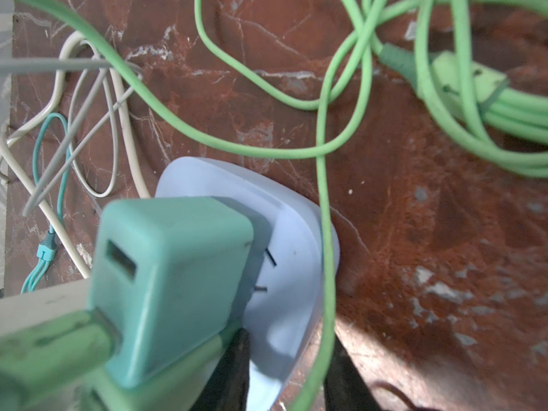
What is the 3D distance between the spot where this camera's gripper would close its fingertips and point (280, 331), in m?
0.011

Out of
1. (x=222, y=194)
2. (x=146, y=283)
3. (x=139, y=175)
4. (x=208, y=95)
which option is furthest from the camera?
(x=139, y=175)

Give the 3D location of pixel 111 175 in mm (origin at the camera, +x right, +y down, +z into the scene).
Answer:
(-136, -23, 201)

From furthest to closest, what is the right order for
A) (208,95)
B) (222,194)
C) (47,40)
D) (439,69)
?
1. (47,40)
2. (208,95)
3. (222,194)
4. (439,69)

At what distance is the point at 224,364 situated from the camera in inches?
2.87

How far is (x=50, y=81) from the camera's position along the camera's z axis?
25.0cm

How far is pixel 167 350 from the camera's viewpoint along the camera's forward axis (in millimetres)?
64

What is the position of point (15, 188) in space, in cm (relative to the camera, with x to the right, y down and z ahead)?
(-34.3, -2.2, 32.1)

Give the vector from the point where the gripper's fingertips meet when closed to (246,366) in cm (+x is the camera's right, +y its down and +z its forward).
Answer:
(-1.2, 0.3, -1.2)

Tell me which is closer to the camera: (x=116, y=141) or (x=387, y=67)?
(x=387, y=67)

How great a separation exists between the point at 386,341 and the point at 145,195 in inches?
6.61

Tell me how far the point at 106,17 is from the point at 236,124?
0.161 m

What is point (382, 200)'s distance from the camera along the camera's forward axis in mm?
96

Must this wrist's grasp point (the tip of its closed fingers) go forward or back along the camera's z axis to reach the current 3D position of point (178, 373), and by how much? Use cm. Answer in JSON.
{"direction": "back", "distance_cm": 2.6}

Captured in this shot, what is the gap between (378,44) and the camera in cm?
8.8

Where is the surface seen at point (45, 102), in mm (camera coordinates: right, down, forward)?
(-245, -103, 259)

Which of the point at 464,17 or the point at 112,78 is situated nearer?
the point at 464,17

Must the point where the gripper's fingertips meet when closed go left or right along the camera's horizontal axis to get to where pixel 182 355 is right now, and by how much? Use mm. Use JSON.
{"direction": "left", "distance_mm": 30}

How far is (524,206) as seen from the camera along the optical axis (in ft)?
0.244

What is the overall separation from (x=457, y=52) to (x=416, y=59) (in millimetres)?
11

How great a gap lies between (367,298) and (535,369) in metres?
0.056

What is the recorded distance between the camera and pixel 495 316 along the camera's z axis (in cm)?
8.0

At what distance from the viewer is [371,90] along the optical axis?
0.315 feet

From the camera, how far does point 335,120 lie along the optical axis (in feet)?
0.343

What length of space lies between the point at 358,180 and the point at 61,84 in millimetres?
287

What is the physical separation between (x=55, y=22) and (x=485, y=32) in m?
0.347

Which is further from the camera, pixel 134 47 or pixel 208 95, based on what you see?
pixel 134 47
